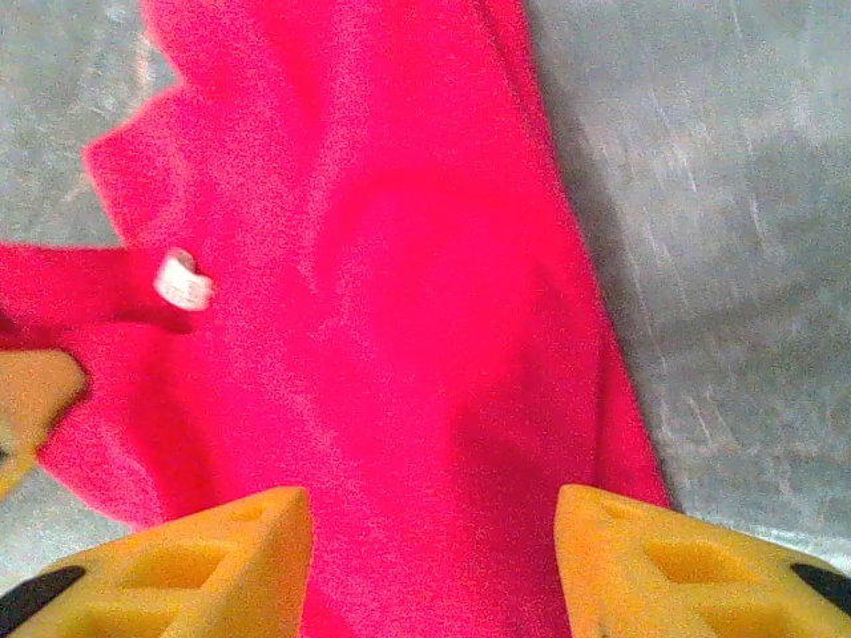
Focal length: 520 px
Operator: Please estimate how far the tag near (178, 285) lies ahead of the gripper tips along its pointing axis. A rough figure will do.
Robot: 10 centimeters
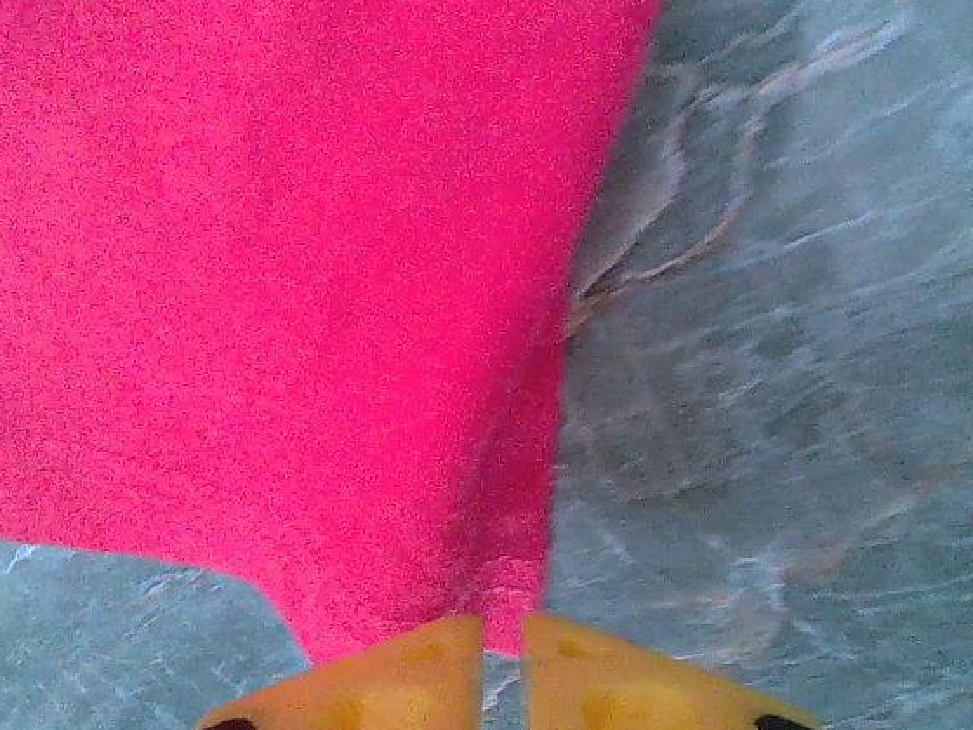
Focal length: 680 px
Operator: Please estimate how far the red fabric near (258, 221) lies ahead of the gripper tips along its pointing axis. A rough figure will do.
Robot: 3 centimeters
